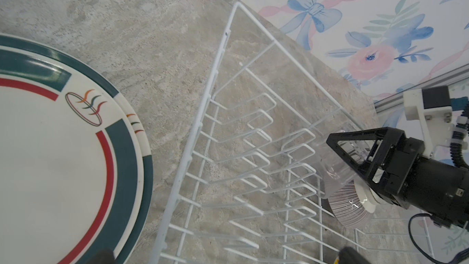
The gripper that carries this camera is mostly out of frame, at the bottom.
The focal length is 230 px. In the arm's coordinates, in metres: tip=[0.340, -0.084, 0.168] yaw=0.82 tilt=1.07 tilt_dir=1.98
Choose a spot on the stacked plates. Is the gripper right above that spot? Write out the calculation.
Stacked plates: pixel (11, 183)
Going straight down, the gripper lands at: (121, 257)
Offset right in the image ≈ -0.090 m
Offset up in the image ≈ 0.045 m
Image right, in the arm's axes = (cos(yaw), sin(yaw)) = (cos(0.82), sin(0.82)) = (0.682, 0.731)
Image up, in the arm's axes = (-sin(yaw), cos(yaw)) = (-0.731, 0.682)
Move = offset right · image right + offset up · image up = -0.090 · (0.682, 0.731) + 0.045 · (-0.731, 0.682) = (-0.094, -0.035) m
Target = tip + move = (0.340, -0.084) + (-0.094, -0.035) = (0.246, -0.119) m
Length of the move = √((-0.094)² + (-0.035)²) = 0.100 m
Lined up (within 0.02 m)? 0.100 ≥ 0.02, so no
